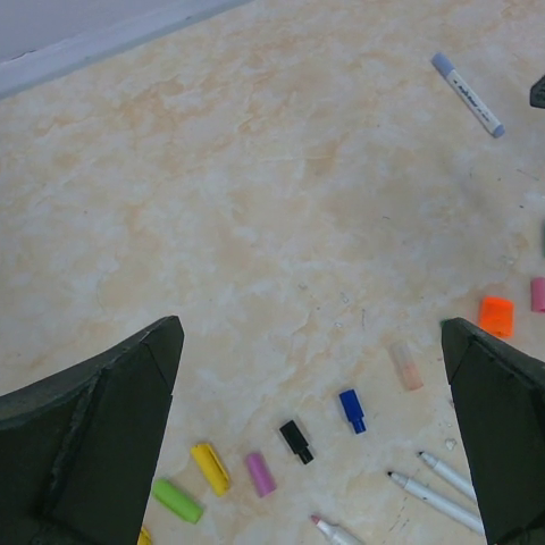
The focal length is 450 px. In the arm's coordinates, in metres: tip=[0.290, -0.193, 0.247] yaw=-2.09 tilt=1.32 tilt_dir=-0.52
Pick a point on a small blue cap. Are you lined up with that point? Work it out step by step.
Small blue cap: at (354, 413)
Where the gripper would land if lowered vertically: (327, 422)
Offset right in the picture ≈ 0.023 m
Offset up in the picture ≈ 0.005 m
Picture right, in the arm's axes = (cos(yaw), sin(yaw)) = (cos(-2.09), sin(-2.09)) = (-0.496, -0.868)
Picture up, in the arm's axes = (-sin(yaw), cos(yaw)) = (0.868, -0.496)
Move = offset right × picture right + offset up × picture up = 0.023 × (-0.496, -0.868) + 0.005 × (0.868, -0.496) = (-0.007, -0.022) m
Target = tip + move = (0.290, -0.193) + (-0.007, -0.022) = (0.283, -0.215) m
Length of the move = √((-0.007)² + (-0.022)²) = 0.023 m
Lined up (within 0.02 m)? 0.023 ≥ 0.02, so no
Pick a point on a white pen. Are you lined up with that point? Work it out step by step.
White pen: at (420, 491)
Where the gripper would land if lowered vertically: (327, 422)
Offset right in the picture ≈ 0.069 m
Offset up in the picture ≈ -0.050 m
Picture right, in the arm's axes = (cos(yaw), sin(yaw)) = (cos(-2.09), sin(-2.09)) = (-0.496, -0.868)
Picture up, in the arm's axes = (-sin(yaw), cos(yaw)) = (0.868, -0.496)
Move = offset right × picture right + offset up × picture up = 0.069 × (-0.496, -0.868) + (-0.050) × (0.868, -0.496) = (-0.078, -0.035) m
Target = tip + move = (0.290, -0.193) + (-0.078, -0.035) = (0.212, -0.228) m
Length of the move = √((-0.078)² + (-0.035)²) = 0.085 m
Lined up (within 0.02 m)? 0.085 ≥ 0.02, so no
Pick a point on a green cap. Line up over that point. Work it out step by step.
Green cap: at (181, 504)
Where the gripper would land if lowered vertically: (327, 422)
Offset right in the picture ≈ -0.109 m
Offset up in the picture ≈ -0.060 m
Picture right, in the arm's axes = (cos(yaw), sin(yaw)) = (cos(-2.09), sin(-2.09)) = (-0.496, -0.868)
Picture up, in the arm's axes = (-sin(yaw), cos(yaw)) = (0.868, -0.496)
Move = offset right × picture right + offset up × picture up = -0.109 × (-0.496, -0.868) + (-0.060) × (0.868, -0.496) = (0.002, 0.124) m
Target = tip + move = (0.290, -0.193) + (0.002, 0.124) = (0.292, -0.069) m
Length of the move = √(0.002² + 0.124²) = 0.124 m
Lined up already (within 0.02 m)? 0.124 ≥ 0.02, so no
